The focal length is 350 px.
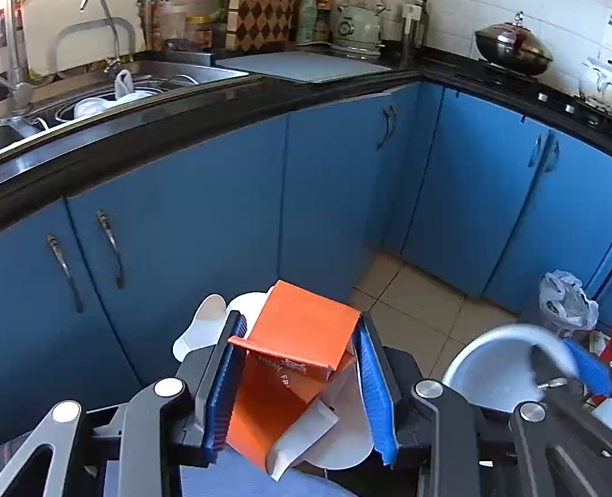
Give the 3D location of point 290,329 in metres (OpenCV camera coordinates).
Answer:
(-0.005, 0.025, 0.104)

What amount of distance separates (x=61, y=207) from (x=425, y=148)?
1122 millimetres

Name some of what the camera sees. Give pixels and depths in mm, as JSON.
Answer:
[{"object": "crumpled orange carton", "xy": [294, 358], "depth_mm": 97}]

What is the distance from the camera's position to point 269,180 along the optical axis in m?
0.582

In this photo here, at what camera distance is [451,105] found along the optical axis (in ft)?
3.310

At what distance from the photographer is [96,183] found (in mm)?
319

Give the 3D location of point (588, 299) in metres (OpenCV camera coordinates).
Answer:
(0.943, 0.176, 0.882)

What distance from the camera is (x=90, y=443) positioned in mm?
60

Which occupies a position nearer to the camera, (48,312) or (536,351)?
(536,351)

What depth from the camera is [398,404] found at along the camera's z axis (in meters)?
0.074

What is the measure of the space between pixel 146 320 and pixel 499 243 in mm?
1131

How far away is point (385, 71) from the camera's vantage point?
2.593 feet

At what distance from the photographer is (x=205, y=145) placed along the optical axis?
42.8 cm

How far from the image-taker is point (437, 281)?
138.7cm

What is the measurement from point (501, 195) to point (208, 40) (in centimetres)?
102.4

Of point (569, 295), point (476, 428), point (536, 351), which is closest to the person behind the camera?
point (476, 428)

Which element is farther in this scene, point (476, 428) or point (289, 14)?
point (289, 14)

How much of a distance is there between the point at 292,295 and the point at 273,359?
22mm
